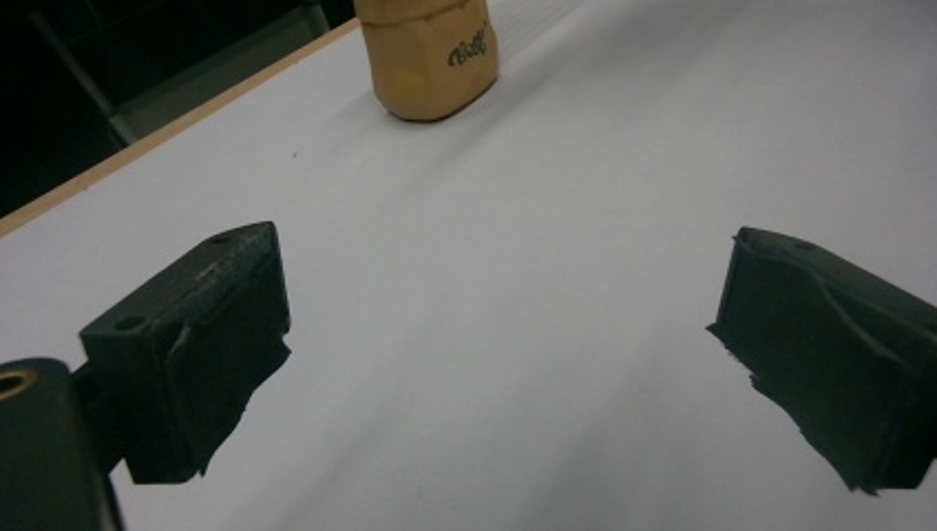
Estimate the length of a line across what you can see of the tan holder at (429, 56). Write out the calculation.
True span ≈ 8.0 cm
Edge pixels: (370, 60), (498, 60)
Span in the image = 498 - 370 = 128 px
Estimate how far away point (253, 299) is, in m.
0.09
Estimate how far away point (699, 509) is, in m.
0.12
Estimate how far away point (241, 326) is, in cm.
8.2
